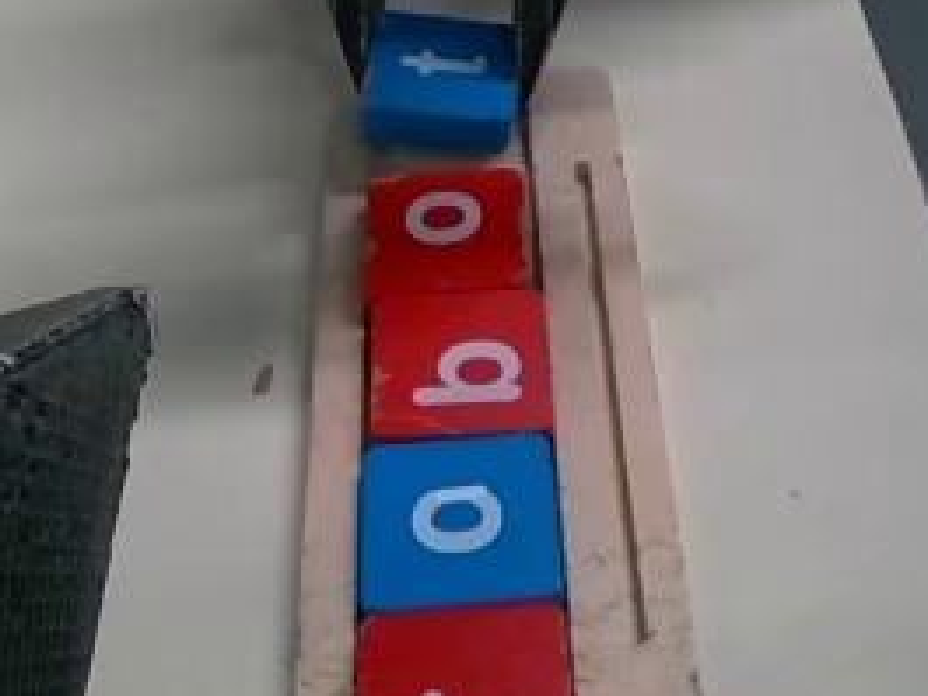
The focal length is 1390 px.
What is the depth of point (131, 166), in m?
0.297
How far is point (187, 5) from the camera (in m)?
0.334
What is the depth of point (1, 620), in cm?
7.5
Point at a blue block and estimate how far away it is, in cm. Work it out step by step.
Location: (453, 512)
Endpoints: (361, 528), (560, 514)
Span in the image = √((560 − 361)² + (528 − 514)²) = 199 px
Physical span ≈ 3.2 cm
Depth = focal length × physical span / span in the image = 1390 × 3.2 / 199 = 22.4 cm
